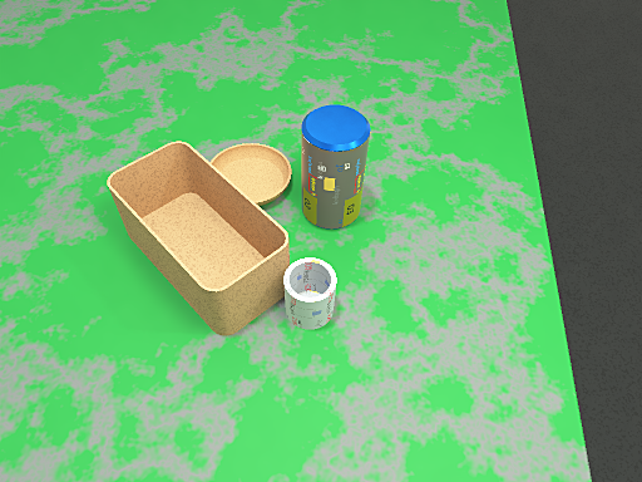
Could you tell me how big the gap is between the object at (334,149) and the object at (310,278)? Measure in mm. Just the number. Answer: 75
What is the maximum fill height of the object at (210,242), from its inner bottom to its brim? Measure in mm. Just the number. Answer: 75
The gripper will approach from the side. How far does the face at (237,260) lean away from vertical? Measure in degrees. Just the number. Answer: 90
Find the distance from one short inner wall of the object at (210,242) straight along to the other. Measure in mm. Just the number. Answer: 177
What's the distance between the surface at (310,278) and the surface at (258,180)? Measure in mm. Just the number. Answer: 165
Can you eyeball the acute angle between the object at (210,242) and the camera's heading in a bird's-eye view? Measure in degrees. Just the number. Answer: 45
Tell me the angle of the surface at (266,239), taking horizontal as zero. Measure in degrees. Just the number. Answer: 90
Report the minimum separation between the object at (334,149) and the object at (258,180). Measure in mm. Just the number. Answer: 20
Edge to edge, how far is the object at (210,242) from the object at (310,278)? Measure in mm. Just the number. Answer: 4
